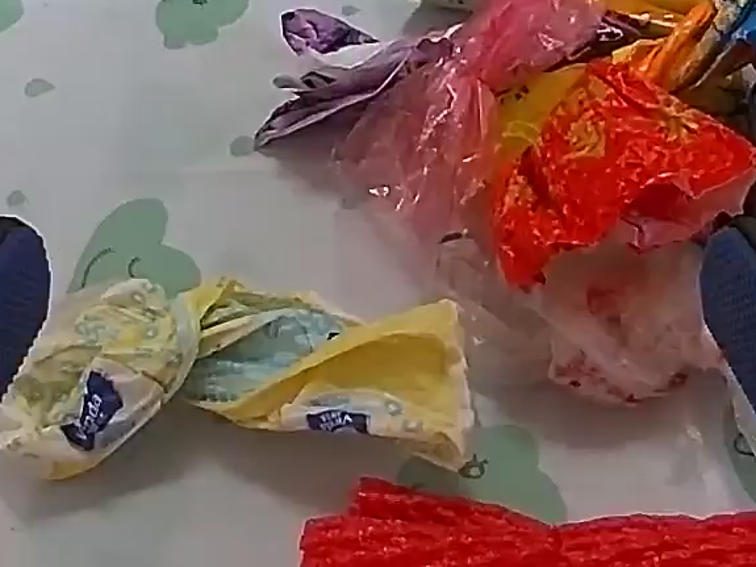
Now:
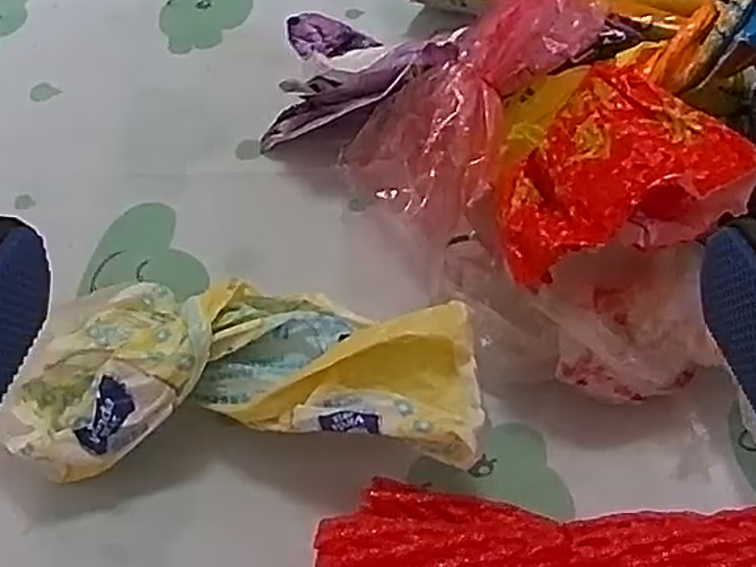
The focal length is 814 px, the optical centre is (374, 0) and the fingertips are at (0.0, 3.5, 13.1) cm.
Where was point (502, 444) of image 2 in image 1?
[492, 446]
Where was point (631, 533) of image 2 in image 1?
[622, 538]
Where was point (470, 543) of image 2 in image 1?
[457, 546]
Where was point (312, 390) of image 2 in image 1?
[300, 388]
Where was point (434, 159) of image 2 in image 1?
[427, 157]
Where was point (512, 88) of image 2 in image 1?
[506, 86]
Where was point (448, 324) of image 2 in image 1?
[439, 323]
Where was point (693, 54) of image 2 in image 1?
[690, 52]
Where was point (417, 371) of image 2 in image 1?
[407, 371]
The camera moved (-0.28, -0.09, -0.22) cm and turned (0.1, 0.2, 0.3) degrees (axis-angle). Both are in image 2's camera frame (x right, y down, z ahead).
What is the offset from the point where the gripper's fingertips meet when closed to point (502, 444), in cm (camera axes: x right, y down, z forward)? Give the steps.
Same point in image 1: (492, 446)
Lens distortion: large, but it mostly cancels out here
Corrected for the turn = (492, 446) rotated by (-0.1, -0.2, -0.3) degrees = (492, 447)
Shift in x = 492 - 502 = -10 px
Pixels from centre = 492 - 374 = 118 px
Depth = (focal length × move right - pixels from centre × move ahead) / shift = (814 × (-0.28) - 118 × (-0.22)) / (-10) = (-227.92 - (-25.96)) / (-10) = -201.96 / (-10) = 20.2 cm
Right of the camera ≈ 3.6 cm
Down from the camera ≈ 12.5 cm
From the fingertips = (right, down, depth) - fingertips = (3.6, 12.5, 20.2) - (0.0, 3.5, 13.1) = (3.6, 9.0, 7.1) cm
Would closing now pinch that exact spot? no
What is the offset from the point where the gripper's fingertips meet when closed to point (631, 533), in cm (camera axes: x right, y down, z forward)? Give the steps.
Same point in image 1: (622, 538)
Lens distortion: too large to triangulate
Depth by eye ≈ 14.6 cm
Right of the camera ≈ 5.7 cm
Down from the camera ≈ 11.9 cm
From the fingertips = (right, down, depth) - fingertips = (5.7, 11.9, 14.6) - (0.0, 3.5, 13.1) = (5.7, 8.4, 1.5) cm
Would closing now pinch that exact spot? no
